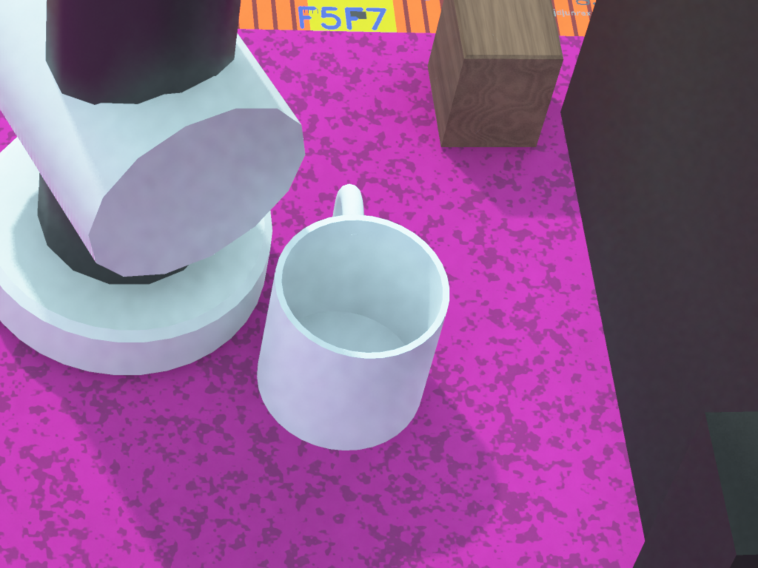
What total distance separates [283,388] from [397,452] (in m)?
0.064

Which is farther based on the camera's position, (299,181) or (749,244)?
(299,181)

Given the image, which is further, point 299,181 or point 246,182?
point 299,181

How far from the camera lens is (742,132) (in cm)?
86.8

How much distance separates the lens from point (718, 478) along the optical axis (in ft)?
2.670

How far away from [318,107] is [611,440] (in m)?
0.235

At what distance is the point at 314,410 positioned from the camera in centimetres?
110.8

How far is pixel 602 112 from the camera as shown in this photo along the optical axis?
3.440ft

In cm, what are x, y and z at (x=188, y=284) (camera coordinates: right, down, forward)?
(-8.8, 0.0, 112.9)

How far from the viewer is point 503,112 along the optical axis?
1.224 m

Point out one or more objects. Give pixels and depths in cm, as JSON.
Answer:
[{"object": "block", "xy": [494, 72], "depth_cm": 119.8}]

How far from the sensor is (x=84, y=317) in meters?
1.109

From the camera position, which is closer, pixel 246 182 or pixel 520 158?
pixel 246 182

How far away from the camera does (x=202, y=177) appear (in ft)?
3.429

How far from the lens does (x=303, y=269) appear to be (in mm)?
1128

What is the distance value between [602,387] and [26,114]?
12.20 inches

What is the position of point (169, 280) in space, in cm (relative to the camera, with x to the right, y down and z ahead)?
(-9.7, -0.2, 112.8)

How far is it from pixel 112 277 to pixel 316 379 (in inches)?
4.26
